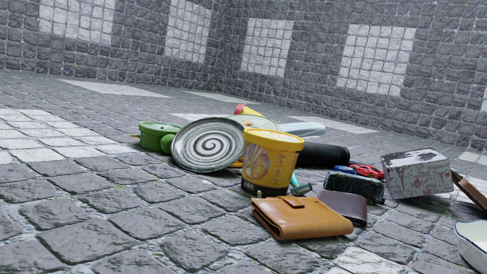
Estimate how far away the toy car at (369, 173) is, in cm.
97.4
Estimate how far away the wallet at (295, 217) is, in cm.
55.1
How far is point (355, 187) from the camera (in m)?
0.753
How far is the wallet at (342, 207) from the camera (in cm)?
65.2
